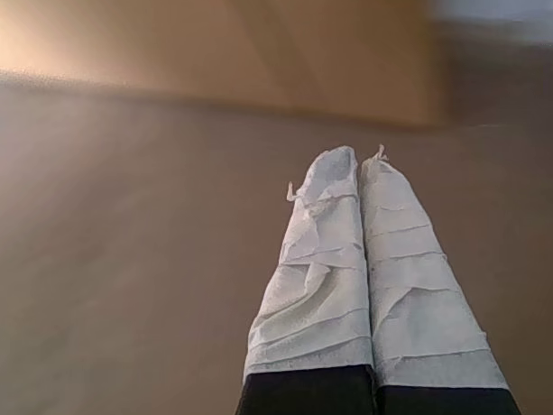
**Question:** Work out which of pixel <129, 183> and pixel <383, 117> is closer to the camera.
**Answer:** pixel <383, 117>

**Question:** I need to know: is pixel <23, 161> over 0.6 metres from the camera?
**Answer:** yes

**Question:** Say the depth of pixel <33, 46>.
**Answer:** about 0.754 metres

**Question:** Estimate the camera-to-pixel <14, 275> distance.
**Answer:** about 0.854 metres

